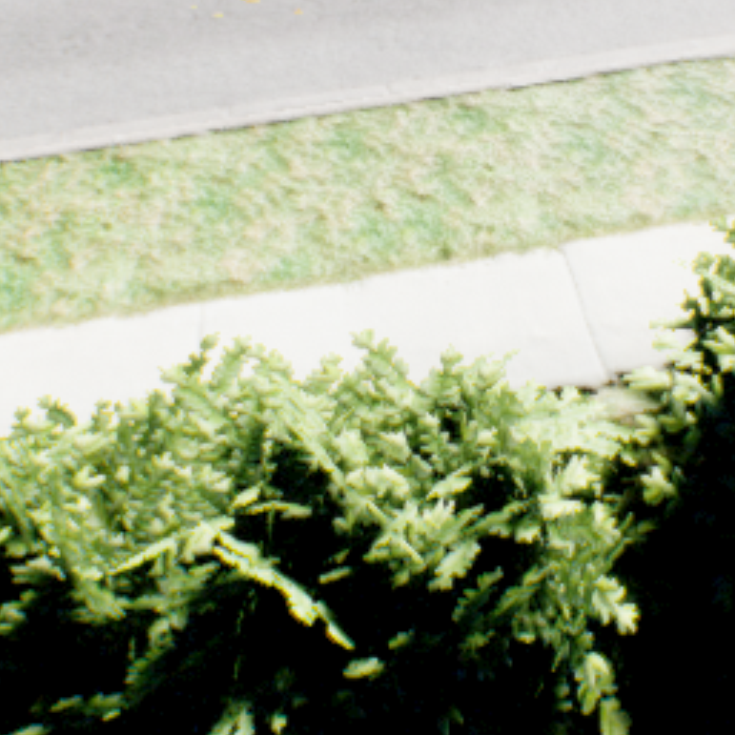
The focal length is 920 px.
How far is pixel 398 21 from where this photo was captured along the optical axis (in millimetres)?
8159

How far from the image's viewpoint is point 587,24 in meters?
7.68

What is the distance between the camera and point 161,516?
12.7 ft

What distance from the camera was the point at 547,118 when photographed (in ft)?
21.6

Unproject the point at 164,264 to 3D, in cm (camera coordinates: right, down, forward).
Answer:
(-130, -73, 610)

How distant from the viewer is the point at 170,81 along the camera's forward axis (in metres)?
7.95

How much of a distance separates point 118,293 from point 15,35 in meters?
4.51

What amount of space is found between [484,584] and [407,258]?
2726 mm

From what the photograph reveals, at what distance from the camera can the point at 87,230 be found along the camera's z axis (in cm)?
647

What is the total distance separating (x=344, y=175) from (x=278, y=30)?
2701 mm

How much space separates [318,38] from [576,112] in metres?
2.80

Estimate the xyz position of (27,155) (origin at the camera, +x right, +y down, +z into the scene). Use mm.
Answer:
(-2622, -1704, 7217)

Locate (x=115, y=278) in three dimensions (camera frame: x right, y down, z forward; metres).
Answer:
(-1.59, -0.63, 6.08)

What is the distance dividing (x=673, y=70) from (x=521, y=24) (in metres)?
1.66

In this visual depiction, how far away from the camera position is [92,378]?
5534 mm

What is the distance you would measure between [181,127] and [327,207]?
1.73 metres

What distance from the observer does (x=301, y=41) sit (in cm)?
813

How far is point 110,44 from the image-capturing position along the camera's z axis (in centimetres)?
857
